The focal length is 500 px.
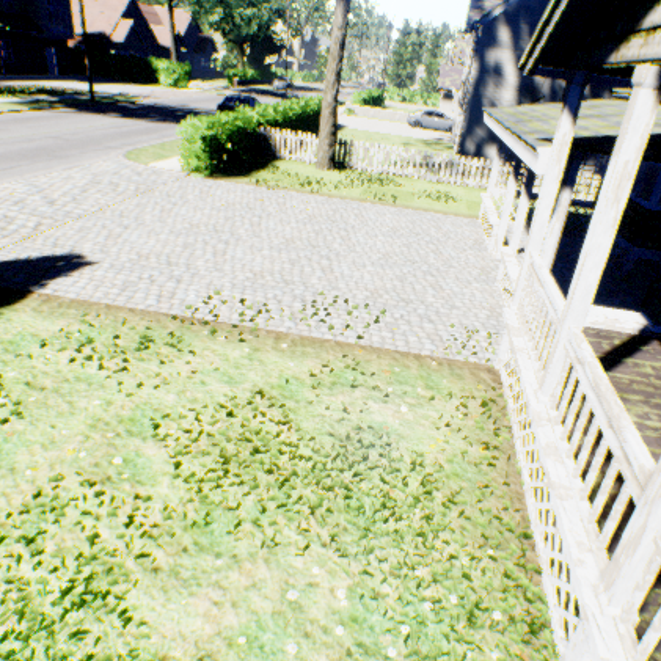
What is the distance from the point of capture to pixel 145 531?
5.01m

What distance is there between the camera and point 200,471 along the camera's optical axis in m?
5.74

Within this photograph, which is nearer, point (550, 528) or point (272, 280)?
point (550, 528)

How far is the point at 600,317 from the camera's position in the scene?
7.66m

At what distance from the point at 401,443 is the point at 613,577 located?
130 inches

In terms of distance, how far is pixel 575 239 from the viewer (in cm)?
1580

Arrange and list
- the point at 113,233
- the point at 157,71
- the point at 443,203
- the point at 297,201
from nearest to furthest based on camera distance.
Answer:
the point at 113,233
the point at 297,201
the point at 443,203
the point at 157,71

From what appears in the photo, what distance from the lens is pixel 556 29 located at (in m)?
5.35

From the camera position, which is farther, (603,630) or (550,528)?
(550,528)

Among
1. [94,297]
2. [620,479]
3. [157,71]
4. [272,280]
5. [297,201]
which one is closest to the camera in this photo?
[620,479]

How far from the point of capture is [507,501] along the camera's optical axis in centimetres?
549

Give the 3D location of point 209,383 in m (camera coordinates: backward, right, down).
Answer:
(-7.26, -1.65, 0.74)

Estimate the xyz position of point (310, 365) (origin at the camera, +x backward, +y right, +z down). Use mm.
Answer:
(-7869, -277, 527)

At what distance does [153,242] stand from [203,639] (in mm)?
9556

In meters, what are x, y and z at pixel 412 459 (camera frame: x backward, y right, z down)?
(-6.07, 1.02, 1.56)

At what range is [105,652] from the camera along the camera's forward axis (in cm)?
408

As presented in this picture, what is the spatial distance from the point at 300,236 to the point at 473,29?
67.4 feet

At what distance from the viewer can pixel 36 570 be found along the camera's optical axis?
4.66 metres

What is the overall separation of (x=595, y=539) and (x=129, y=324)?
291 inches

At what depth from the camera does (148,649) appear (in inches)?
162

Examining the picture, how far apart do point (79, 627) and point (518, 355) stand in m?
5.32

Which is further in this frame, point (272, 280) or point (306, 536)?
point (272, 280)

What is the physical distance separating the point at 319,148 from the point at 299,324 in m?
14.6
